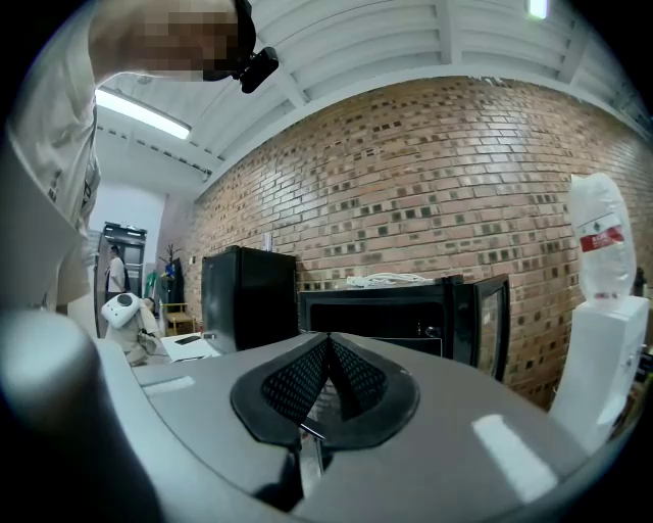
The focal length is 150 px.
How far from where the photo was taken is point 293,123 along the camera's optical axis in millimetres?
1139

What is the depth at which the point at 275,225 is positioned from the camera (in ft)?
3.393

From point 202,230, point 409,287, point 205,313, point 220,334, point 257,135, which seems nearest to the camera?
point 409,287

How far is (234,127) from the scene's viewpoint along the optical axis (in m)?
1.431

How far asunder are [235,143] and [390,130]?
6.904 ft

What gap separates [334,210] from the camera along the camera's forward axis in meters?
0.837

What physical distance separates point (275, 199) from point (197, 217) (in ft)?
6.083

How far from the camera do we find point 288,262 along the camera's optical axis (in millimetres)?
836

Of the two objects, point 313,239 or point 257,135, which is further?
point 257,135

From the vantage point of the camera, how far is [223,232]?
139.3cm

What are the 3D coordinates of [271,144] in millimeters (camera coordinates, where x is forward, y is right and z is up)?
(1225, -534, 1089)

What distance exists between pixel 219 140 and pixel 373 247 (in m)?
2.511

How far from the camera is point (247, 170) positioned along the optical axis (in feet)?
4.430

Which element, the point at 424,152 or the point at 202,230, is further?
the point at 202,230

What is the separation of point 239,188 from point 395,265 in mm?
1587

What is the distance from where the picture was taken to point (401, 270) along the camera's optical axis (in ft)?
2.130

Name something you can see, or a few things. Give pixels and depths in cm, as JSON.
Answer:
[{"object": "fridge", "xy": [378, 313], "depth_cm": 36.7}]

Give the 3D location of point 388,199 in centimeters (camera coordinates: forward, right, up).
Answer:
(70.6, 29.9, 29.1)
